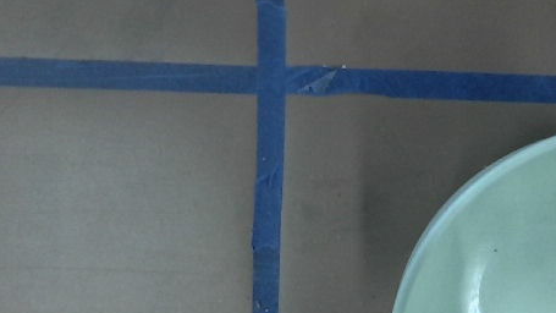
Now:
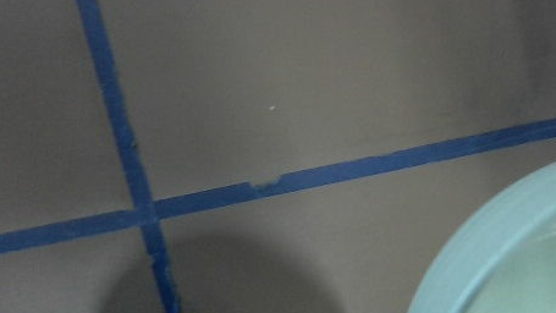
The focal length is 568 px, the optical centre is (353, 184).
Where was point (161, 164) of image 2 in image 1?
out of view
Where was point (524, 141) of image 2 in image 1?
[141, 85]
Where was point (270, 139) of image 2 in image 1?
out of view
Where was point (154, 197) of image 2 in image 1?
out of view
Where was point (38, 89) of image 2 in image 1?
out of view
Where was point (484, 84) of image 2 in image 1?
out of view
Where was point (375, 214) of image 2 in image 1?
out of view
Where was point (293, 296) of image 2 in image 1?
out of view
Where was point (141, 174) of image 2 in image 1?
out of view
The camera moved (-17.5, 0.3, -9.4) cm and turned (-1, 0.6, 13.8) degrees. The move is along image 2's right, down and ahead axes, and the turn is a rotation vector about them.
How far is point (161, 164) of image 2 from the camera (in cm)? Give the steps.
Same point in image 1: out of view, so can't triangulate
Depth ≈ 28.4 cm
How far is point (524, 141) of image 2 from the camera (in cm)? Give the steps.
Same point in image 1: (141, 85)
Lens distortion: small
With the camera's turn undone = (141, 85) rotated by (1, -0.6, -13.8) degrees = (115, 129)
Shift in x = 115 - 524 = -409 px
Pixels from centre = 115 - 353 = -238 px
Depth = (focal length * move right - pixels from centre * move ahead) / shift = (568 * (-17.5) - (-238) * (-9.4)) / (-409) = (-9940 - 2237.2) / (-409) = -12177.2 / (-409) = 29.8 cm
